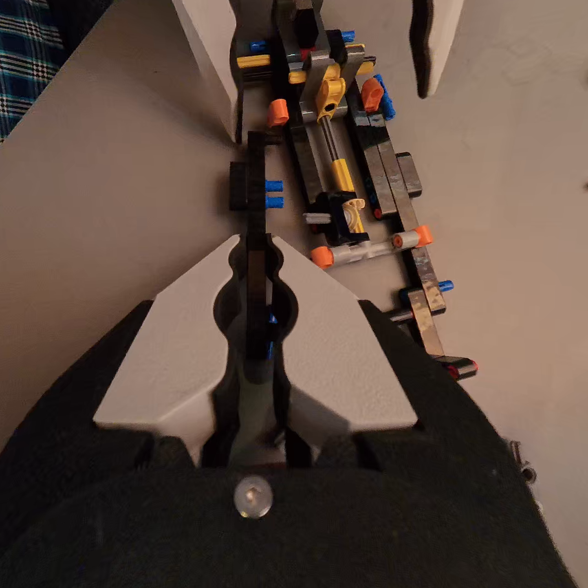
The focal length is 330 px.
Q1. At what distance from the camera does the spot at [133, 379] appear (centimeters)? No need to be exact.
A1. roughly 7 centimeters

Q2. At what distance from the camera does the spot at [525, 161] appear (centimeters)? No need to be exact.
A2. roughly 18 centimeters

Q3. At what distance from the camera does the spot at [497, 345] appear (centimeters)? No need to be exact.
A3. roughly 17 centimeters

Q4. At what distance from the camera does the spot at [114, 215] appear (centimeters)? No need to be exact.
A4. roughly 14 centimeters

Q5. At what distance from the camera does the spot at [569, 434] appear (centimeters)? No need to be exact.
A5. roughly 17 centimeters

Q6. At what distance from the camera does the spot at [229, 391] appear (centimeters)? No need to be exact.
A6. roughly 7 centimeters

